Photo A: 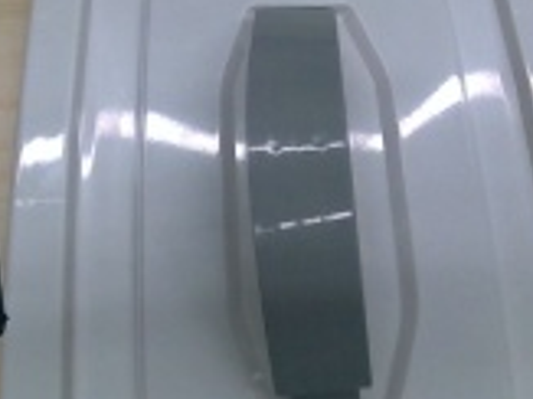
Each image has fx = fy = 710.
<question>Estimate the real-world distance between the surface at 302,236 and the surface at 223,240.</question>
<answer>Roughly 1.5 inches.</answer>
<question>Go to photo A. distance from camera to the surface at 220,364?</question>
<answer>Roughly 7.4 inches.</answer>
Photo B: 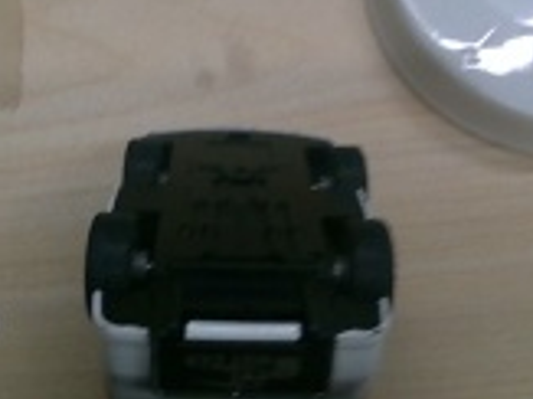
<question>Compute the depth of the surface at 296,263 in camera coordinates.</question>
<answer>Roughly 3.7 inches.</answer>
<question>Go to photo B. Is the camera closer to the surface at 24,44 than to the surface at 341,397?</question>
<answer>No.</answer>
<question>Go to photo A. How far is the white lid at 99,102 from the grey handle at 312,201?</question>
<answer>Roughly 3.2 inches.</answer>
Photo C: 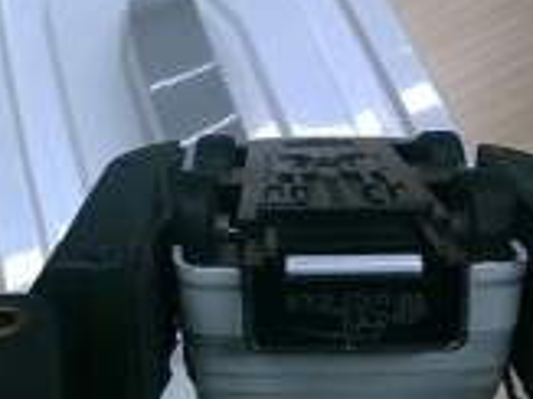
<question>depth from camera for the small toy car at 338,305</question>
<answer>Roughly 3.2 inches.</answer>
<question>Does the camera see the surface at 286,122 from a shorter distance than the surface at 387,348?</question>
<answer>No.</answer>
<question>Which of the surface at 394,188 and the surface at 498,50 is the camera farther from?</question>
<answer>The surface at 498,50.</answer>
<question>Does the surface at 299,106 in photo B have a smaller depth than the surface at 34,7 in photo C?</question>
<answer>Yes.</answer>
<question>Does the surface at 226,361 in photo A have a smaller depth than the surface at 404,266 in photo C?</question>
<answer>No.</answer>
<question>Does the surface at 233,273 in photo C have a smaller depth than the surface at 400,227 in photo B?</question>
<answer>Yes.</answer>
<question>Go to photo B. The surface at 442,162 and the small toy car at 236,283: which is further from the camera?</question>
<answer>The surface at 442,162.</answer>
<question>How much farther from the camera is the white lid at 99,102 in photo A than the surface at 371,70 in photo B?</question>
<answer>2.1 inches.</answer>
